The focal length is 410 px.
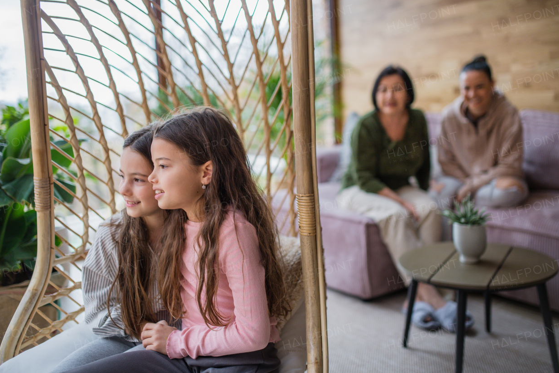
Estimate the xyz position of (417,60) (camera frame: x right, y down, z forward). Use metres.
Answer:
(1.00, -0.92, 3.01)

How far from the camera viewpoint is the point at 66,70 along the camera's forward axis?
91 cm

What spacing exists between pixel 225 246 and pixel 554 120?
80.6 inches

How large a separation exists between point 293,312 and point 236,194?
340mm

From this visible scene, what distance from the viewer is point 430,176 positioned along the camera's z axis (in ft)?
7.61

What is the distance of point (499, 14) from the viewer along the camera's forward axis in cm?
252

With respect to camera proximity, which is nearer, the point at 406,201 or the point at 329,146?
the point at 406,201

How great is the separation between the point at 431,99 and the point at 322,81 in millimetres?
786

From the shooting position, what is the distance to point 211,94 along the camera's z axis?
277 cm

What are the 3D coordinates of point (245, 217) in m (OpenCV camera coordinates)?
(-0.07, 0.06, 0.82)

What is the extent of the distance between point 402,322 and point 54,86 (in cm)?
157

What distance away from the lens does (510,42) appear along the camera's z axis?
249 centimetres

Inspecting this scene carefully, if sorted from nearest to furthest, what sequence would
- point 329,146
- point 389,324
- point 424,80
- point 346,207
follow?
1. point 389,324
2. point 346,207
3. point 424,80
4. point 329,146

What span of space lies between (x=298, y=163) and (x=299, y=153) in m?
0.02

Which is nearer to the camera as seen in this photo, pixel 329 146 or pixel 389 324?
pixel 389 324

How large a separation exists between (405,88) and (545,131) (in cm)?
76

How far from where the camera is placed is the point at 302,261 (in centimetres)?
77

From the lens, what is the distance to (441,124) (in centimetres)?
230

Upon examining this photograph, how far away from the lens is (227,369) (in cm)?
77

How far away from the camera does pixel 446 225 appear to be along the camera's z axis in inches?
80.2

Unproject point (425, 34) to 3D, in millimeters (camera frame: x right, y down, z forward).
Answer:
(1034, -1073, 2935)

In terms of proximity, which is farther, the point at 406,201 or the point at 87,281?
the point at 406,201

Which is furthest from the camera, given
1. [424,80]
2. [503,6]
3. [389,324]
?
[424,80]
